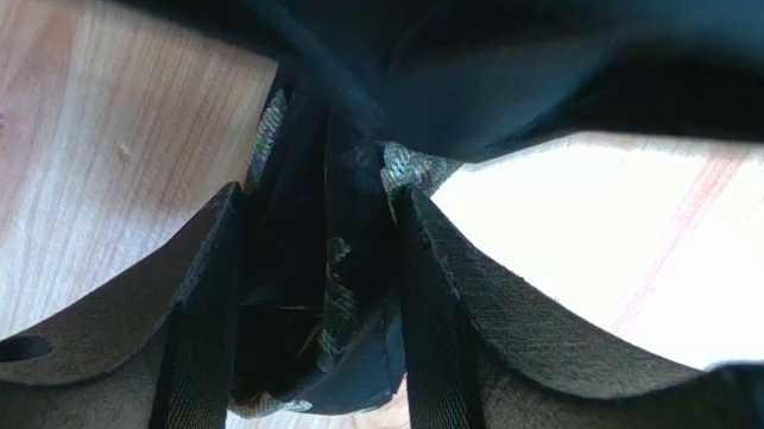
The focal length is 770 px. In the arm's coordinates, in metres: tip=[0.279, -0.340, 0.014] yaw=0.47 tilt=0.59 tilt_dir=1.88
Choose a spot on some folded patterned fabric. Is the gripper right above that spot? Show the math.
Folded patterned fabric: pixel (326, 258)
Where the gripper would land: (320, 202)
Gap right in the image ≈ 0.000 m
Gap up in the image ≈ -0.002 m
Image right, in the arm's axes = (cos(yaw), sin(yaw)) = (cos(0.47), sin(0.47)) = (0.892, 0.453)
Image up, in the arm's axes = (-sin(yaw), cos(yaw)) = (-0.453, 0.892)
Move = gap right × image right + gap up × image up = 0.000 × (0.892, 0.453) + (-0.002) × (-0.453, 0.892) = (0.001, -0.002) m
Target = tip + move = (0.279, -0.340) + (0.001, -0.002) = (0.280, -0.342) m
Distance to move = √(0.001² + (-0.002)²) = 0.002 m
Lined up (within 0.02 m)? 0.002 < 0.02, so yes
